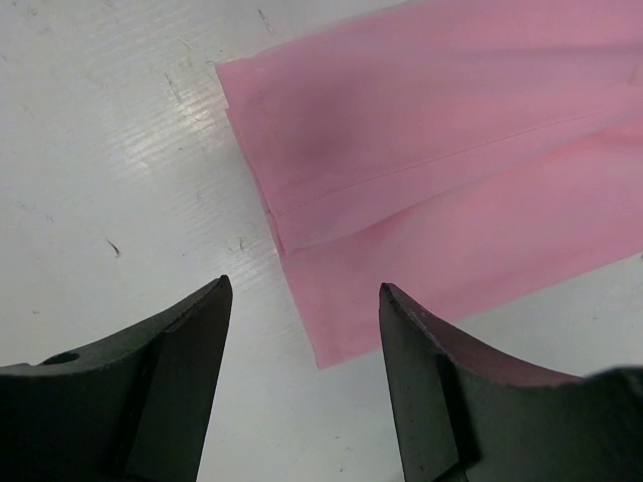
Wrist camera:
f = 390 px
Between the surface at column 435, row 181 and the surface at column 298, row 124, what's the distance in cm?
9.9 cm
distance from camera to the surface at column 66, row 143 in cm?
22.6 cm
Between the surface at column 399, row 229 and the surface at column 66, row 143, what's the distance in cm?
21.3 cm
What distance is the surface at column 298, row 124 from the camera at in cm?
24.1 cm
Can you tell how far the surface at column 355, row 311 is from the camera in cm?
28.8 cm
